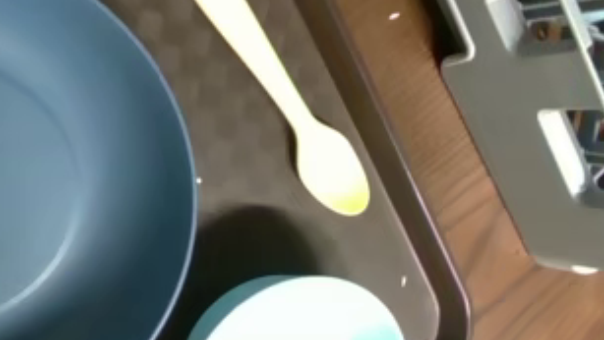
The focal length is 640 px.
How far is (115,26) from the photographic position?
9.85 inches

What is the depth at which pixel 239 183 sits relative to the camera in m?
0.331

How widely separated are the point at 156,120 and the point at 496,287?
0.257 metres

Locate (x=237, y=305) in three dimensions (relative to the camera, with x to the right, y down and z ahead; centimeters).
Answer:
(-3.1, 6.3, 30.1)

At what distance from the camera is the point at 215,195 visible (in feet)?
1.070

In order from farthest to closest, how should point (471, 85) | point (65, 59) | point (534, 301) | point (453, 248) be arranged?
point (534, 301)
point (453, 248)
point (471, 85)
point (65, 59)

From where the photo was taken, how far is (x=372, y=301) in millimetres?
316

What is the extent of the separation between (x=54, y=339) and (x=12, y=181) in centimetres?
7.2

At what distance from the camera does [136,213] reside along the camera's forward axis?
0.944 ft

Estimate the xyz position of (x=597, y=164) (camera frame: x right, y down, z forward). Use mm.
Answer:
(156, -3, 340)

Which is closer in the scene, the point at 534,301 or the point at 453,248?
the point at 453,248

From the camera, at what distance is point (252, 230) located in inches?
13.26

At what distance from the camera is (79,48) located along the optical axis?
26.8cm

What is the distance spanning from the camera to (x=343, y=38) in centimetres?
33.6

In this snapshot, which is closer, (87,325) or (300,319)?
(87,325)

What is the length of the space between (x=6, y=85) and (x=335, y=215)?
0.590ft

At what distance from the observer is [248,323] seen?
333mm

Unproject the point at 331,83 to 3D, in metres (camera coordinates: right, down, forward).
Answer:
(0.016, -0.047, 0.348)

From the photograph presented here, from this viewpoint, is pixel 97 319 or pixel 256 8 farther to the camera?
pixel 256 8

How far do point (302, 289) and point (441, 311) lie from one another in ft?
0.398

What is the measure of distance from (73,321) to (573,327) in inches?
13.38

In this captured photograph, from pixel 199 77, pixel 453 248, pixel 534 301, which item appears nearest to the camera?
pixel 199 77

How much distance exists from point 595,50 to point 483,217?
5.30 inches
